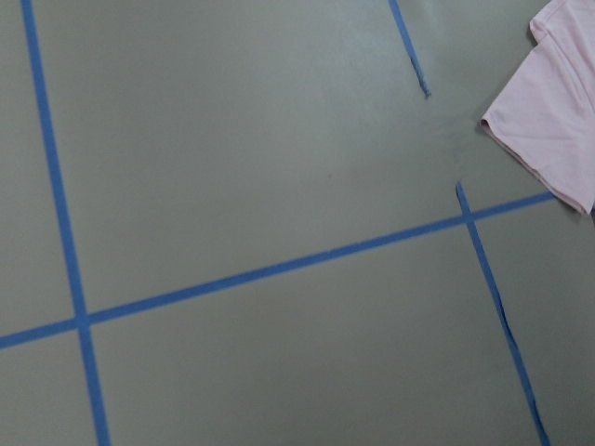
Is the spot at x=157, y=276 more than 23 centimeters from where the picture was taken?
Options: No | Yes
Yes
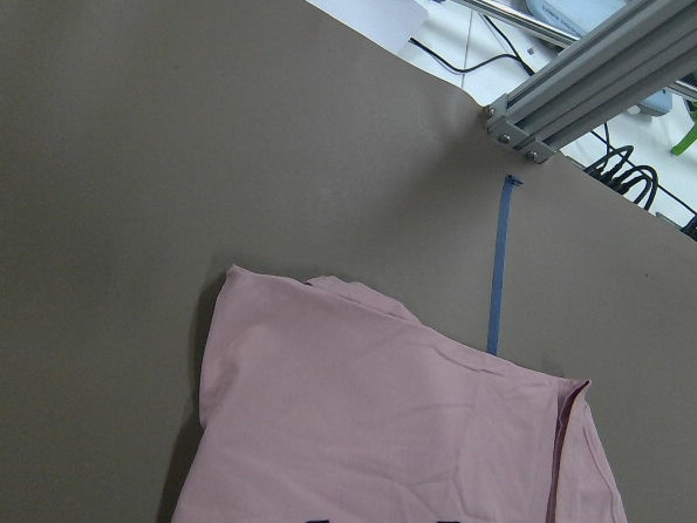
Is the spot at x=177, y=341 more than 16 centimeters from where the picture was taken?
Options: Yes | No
Yes
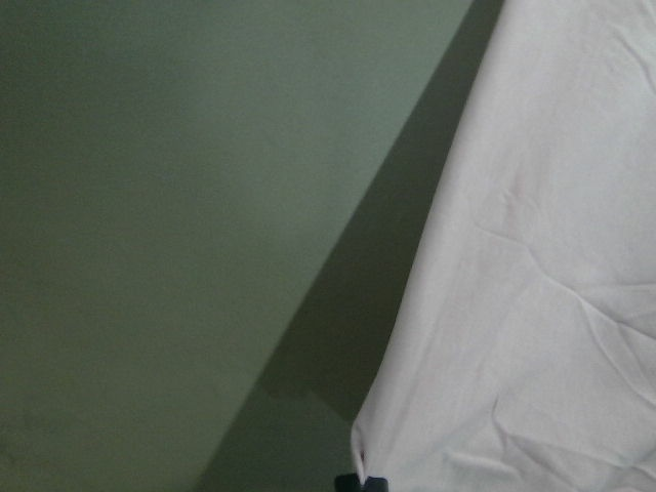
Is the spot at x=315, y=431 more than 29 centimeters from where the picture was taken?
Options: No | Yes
No
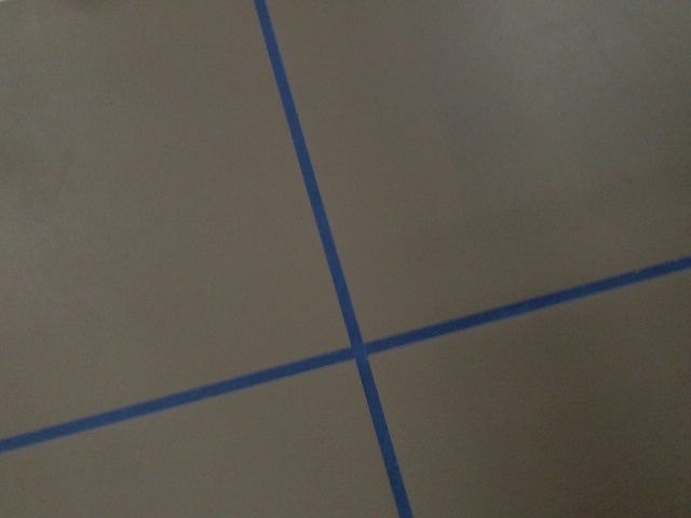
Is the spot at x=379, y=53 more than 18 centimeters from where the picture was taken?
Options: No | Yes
Yes
